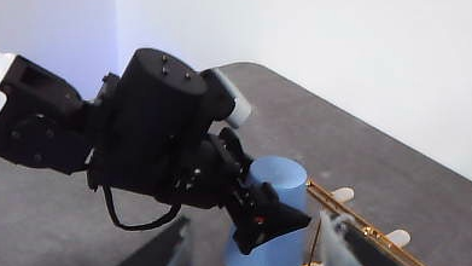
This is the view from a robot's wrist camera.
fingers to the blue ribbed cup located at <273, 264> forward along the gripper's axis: 13 in
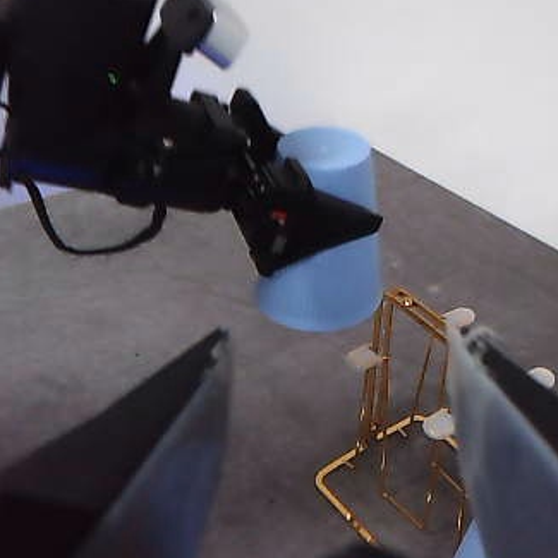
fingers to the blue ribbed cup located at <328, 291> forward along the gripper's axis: 12 in
